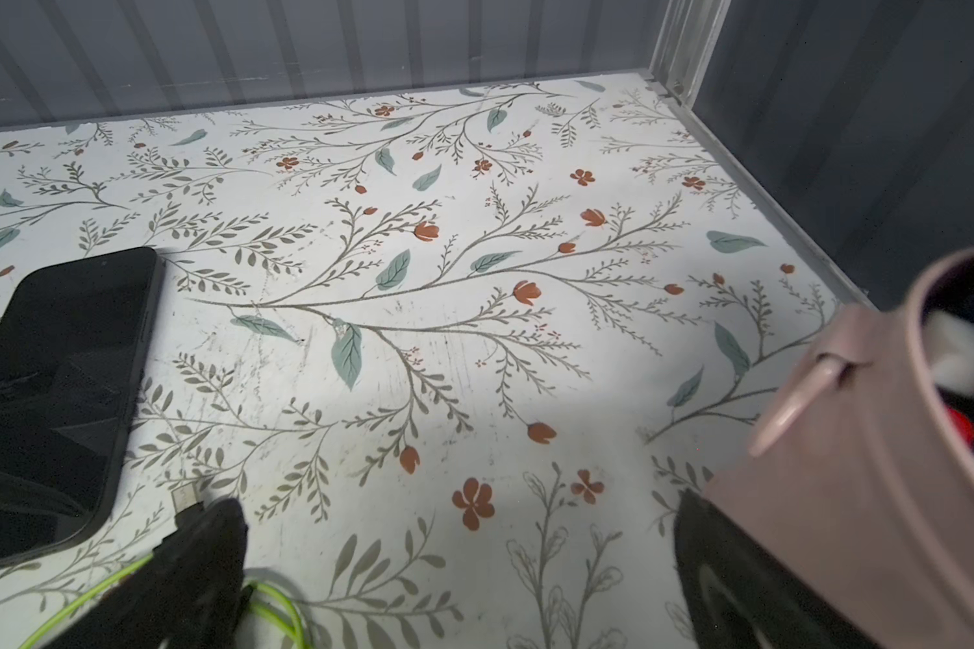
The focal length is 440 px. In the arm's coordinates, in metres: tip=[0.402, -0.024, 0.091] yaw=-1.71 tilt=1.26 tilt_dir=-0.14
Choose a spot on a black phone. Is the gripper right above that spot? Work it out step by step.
Black phone: pixel (17, 490)
Where the gripper would land: (469, 610)
Error right in the picture ~ -0.178 m
Error up in the picture ~ 0.034 m
Picture right, in the arm's axes = (cos(yaw), sin(yaw)) = (cos(-1.71), sin(-1.71)) = (-0.139, -0.990)
Picture up, in the arm's axes = (-sin(yaw), cos(yaw)) = (0.990, -0.139)
Move = error right * picture right + error up * picture up = -0.178 * (-0.139, -0.990) + 0.034 * (0.990, -0.139) = (0.058, 0.171) m
Goal = tip + move = (0.402, -0.024) + (0.058, 0.171) = (0.460, 0.147) m
Distance to move = sqrt(0.058**2 + 0.171**2) = 0.181 m
Lined up (within 0.02 m)? 0.181 >= 0.02, so no
